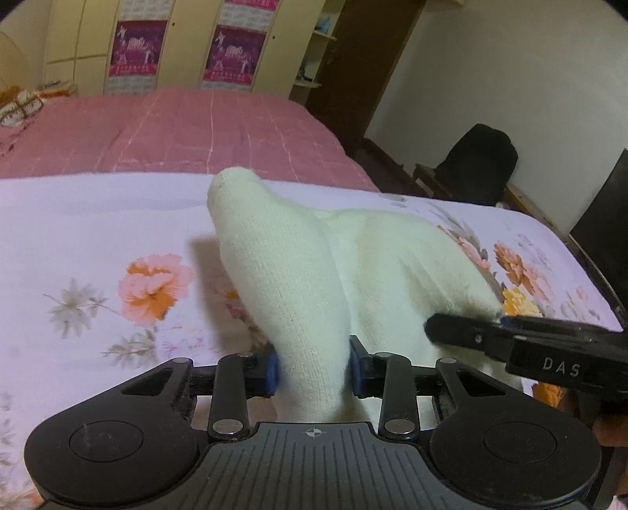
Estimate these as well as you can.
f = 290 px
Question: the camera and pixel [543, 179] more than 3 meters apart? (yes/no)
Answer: no

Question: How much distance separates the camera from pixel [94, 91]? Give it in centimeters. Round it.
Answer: about 137 centimeters

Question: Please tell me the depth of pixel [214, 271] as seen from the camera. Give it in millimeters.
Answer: about 211 millimeters

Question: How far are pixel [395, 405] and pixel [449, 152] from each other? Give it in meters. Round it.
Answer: about 2.81 meters

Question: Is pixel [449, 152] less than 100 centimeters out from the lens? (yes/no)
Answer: no

